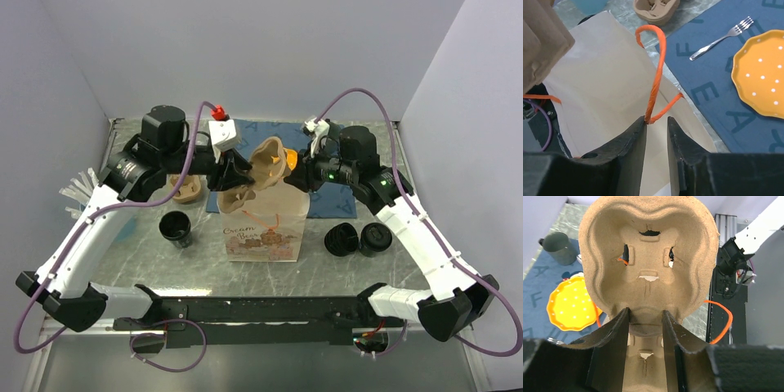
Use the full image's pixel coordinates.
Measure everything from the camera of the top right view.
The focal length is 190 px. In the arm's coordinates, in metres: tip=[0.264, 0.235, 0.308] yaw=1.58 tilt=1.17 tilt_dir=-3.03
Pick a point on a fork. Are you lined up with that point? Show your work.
Fork: pixel (732, 32)
Where the gripper would land if it went straight down: (694, 141)
Error right in the image ≈ 0.103 m
Error up in the image ≈ 0.254 m
Image right, in the arm's axes = (cos(yaw), sin(yaw)) = (cos(1.58), sin(1.58)) = (-0.009, 1.000)
Image up, in the arm's axes = (-sin(yaw), cos(yaw)) = (-1.000, -0.009)
Move = error right · image right + error up · image up = 0.103 · (-0.009, 1.000) + 0.254 · (-1.000, -0.009) = (-0.255, 0.101) m
Goal = tip + move = (0.264, 0.235) + (-0.255, 0.101) = (0.009, 0.336) m
Length of the move = √((-0.255)² + 0.101²) = 0.274 m
Lined up (within 0.02 m)? 0.274 ≥ 0.02, so no
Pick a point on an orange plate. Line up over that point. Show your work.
Orange plate: pixel (778, 74)
Where the gripper would land if it went straight down: (694, 141)
Error right in the image ≈ 0.186 m
Error up in the image ≈ 0.136 m
Image right, in the arm's axes = (cos(yaw), sin(yaw)) = (cos(1.58), sin(1.58)) = (-0.009, 1.000)
Image up, in the arm's axes = (-sin(yaw), cos(yaw)) = (-1.000, -0.009)
Move = error right · image right + error up · image up = 0.186 · (-0.009, 1.000) + 0.136 · (-1.000, -0.009) = (-0.138, 0.185) m
Goal = tip + move = (0.264, 0.235) + (-0.138, 0.185) = (0.126, 0.420) m
Length of the move = √((-0.138)² + 0.185²) = 0.231 m
Lined up already (within 0.02 m)? 0.231 ≥ 0.02, so no
